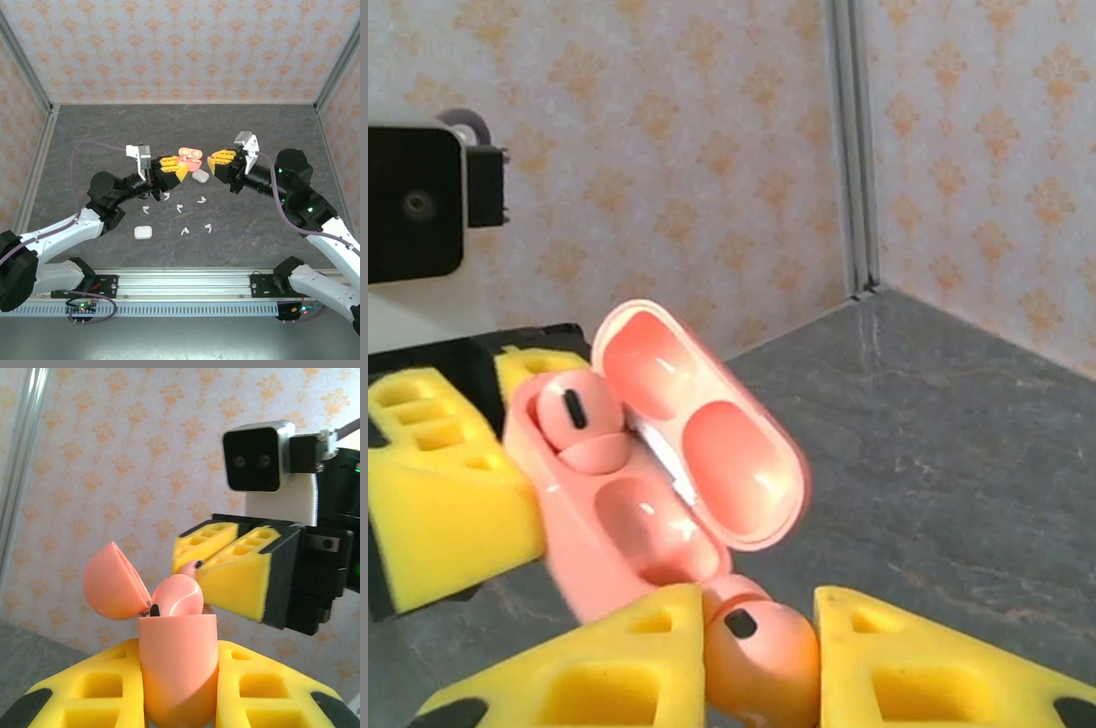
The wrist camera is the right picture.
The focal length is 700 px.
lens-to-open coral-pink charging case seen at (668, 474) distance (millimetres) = 136
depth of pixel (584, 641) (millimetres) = 76
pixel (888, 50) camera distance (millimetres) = 809
